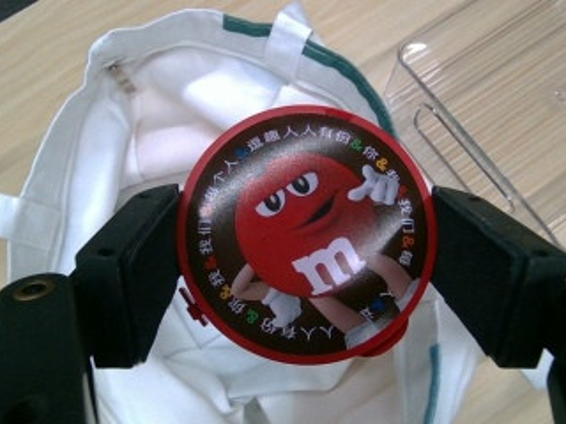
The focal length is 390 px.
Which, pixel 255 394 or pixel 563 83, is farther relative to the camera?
pixel 563 83

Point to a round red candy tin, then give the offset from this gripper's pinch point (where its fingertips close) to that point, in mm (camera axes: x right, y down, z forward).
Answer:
(306,232), offset (-4, 2, -31)

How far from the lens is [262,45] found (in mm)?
250

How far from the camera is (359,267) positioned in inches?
3.19

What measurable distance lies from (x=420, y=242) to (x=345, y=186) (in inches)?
0.82

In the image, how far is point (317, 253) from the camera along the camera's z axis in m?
0.080

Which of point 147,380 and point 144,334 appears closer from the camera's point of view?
point 144,334

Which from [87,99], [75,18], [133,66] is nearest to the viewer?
[87,99]

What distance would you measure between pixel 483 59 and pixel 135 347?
0.346 meters

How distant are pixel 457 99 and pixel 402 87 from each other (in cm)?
4.5

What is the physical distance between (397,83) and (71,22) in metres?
0.293

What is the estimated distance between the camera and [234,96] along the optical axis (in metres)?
0.271

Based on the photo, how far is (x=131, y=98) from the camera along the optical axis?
0.287m

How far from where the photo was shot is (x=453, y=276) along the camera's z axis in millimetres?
87

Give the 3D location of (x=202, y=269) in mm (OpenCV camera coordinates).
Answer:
(-18, 13, 84)

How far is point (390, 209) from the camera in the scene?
0.084 metres

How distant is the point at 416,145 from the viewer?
30.2 centimetres

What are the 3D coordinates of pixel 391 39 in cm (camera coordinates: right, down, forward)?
(9.2, -14.5, 32.3)
